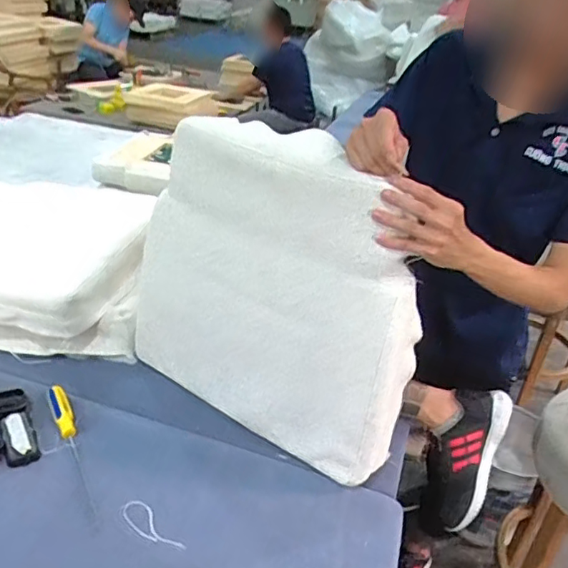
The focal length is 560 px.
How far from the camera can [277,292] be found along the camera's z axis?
2.741 ft

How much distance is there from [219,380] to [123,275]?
0.38 metres

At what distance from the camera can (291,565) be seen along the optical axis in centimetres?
80.1

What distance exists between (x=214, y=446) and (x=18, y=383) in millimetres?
396

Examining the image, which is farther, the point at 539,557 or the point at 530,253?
the point at 539,557

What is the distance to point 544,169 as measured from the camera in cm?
100.3

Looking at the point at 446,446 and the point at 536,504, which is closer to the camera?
the point at 446,446

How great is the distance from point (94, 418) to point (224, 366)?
0.877 feet

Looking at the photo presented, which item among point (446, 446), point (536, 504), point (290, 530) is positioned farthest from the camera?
point (536, 504)

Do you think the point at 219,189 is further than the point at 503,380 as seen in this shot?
No

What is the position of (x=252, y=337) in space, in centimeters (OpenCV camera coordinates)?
(-5.2, 8.6, 90.0)

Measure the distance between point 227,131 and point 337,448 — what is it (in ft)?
1.75

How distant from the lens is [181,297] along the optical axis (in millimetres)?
967

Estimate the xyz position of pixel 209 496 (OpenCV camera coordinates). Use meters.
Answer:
(-0.118, 0.340, 0.888)

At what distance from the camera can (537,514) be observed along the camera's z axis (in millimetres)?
1438

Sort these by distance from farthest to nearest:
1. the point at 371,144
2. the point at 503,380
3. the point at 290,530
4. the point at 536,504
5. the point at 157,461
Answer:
the point at 536,504
the point at 503,380
the point at 157,461
the point at 290,530
the point at 371,144

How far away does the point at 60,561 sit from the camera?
77.7 centimetres

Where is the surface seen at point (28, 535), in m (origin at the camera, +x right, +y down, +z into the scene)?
(-0.369, 0.363, 0.802)

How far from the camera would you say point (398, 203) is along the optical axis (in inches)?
29.03

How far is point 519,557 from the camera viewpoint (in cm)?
148.7

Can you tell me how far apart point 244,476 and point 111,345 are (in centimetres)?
40.0

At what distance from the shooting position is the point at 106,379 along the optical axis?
3.628 ft

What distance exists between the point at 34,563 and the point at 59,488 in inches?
4.97
